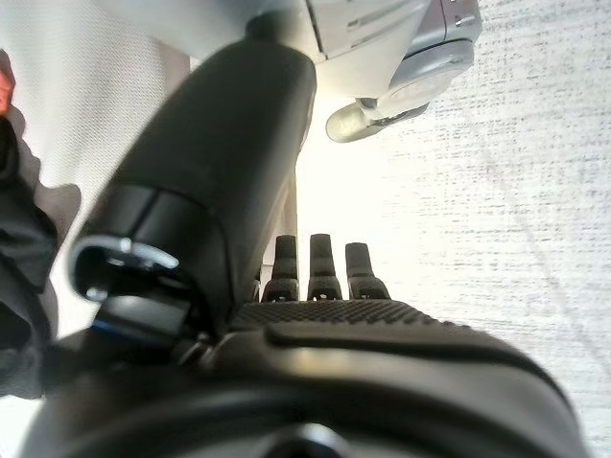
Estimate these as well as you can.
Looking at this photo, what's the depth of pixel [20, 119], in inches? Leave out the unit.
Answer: 11.3
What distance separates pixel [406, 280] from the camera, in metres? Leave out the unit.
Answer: 0.693
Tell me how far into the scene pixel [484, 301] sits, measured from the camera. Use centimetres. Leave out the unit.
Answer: 66.9
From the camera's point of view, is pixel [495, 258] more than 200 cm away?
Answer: No
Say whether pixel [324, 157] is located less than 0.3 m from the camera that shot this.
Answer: No
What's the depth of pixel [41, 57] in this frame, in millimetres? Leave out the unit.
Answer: 292
